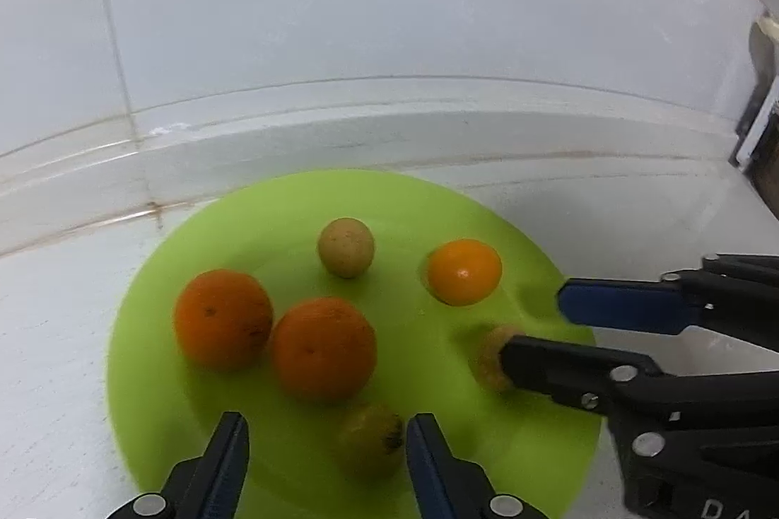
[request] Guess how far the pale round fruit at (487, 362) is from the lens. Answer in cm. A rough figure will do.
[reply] About 16 cm.
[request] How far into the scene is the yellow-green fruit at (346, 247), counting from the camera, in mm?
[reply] Maybe 197 mm.
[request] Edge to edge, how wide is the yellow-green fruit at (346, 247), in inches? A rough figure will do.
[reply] About 1 in across.
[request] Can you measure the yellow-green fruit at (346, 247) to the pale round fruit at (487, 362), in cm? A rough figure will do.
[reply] Close to 8 cm.
